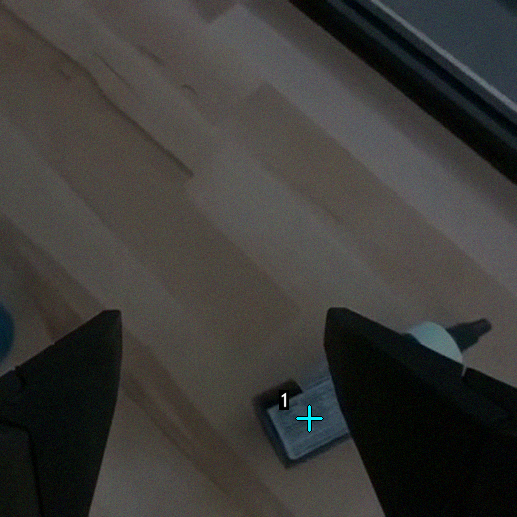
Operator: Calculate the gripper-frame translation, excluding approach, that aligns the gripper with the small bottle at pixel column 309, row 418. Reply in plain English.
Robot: 0.041m to the right and 0.082m down to line up with the small bottle at pixel column 309, row 418.
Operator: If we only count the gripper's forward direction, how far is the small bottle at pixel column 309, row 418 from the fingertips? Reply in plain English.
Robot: Still 0.069m.
